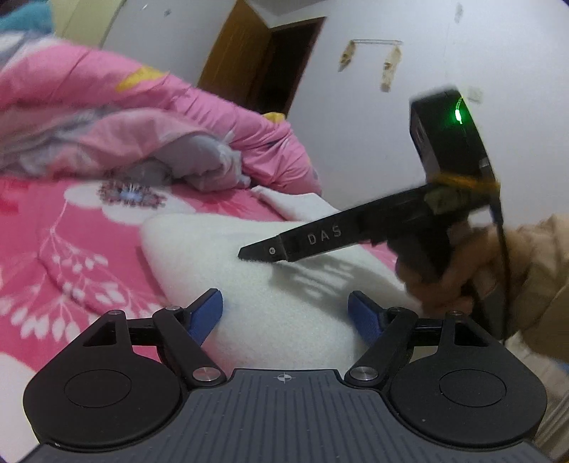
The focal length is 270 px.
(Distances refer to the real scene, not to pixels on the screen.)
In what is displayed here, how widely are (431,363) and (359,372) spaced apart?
0.022 m

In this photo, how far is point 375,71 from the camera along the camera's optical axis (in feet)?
5.053

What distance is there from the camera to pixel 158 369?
6.1cm

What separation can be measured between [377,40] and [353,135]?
0.813 meters

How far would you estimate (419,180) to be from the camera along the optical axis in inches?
53.68

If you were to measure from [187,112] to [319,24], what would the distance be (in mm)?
2171

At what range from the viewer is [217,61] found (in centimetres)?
199.2

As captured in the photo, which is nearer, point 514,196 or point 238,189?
point 238,189

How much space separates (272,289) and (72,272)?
18.1cm

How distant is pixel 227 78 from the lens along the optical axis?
2.232m

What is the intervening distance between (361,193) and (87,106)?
60.28 inches

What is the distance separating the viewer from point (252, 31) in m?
2.116

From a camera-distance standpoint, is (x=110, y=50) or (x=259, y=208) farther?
(x=110, y=50)

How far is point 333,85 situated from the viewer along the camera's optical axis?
71.06 inches

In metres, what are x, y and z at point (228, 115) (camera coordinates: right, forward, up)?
(-0.161, 0.692, 0.341)

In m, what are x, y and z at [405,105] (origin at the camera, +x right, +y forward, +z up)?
(0.746, 1.401, 0.806)

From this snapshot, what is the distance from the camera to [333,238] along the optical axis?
16.3 centimetres

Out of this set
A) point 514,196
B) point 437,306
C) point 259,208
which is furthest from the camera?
point 514,196

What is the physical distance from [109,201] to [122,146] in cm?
12.9

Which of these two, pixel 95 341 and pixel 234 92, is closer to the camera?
pixel 95 341

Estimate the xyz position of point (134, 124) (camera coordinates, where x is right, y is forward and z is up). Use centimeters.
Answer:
(-29.7, 43.3, 22.0)

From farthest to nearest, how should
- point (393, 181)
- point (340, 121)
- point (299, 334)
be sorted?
1. point (340, 121)
2. point (393, 181)
3. point (299, 334)

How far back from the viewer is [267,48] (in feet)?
8.098
